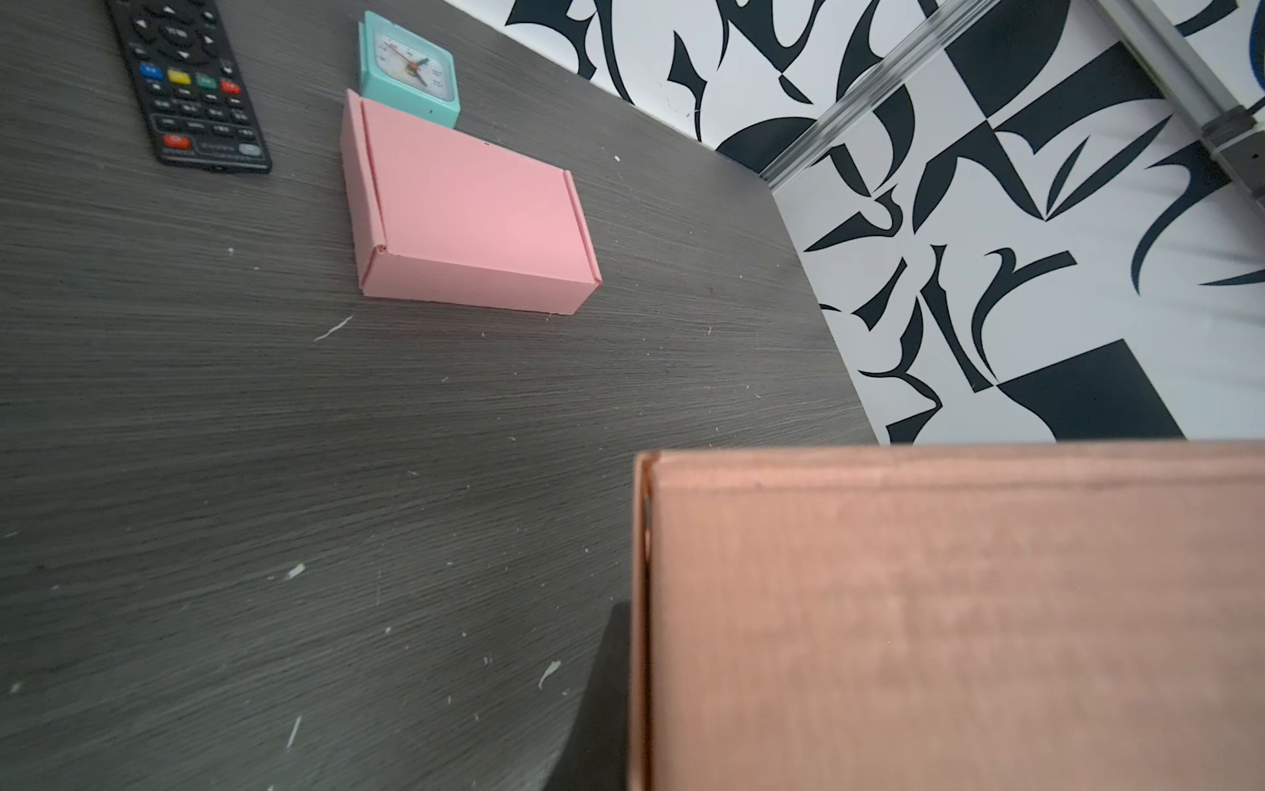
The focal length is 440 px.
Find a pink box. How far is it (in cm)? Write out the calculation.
Location: (468, 218)
Opposite edges: (462, 303), (477, 139)
Span in the image = sqrt((477 - 462)^2 + (303 - 139)^2) = 165 px
True span ≈ 10.9 cm
Depth = focal length * true span / span in the image = 440 * 10.9 / 165 = 29.1 cm
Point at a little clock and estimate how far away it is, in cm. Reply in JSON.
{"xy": [406, 67], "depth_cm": 31.5}
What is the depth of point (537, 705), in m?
0.24
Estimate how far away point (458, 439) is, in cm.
26.3
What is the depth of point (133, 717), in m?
0.15
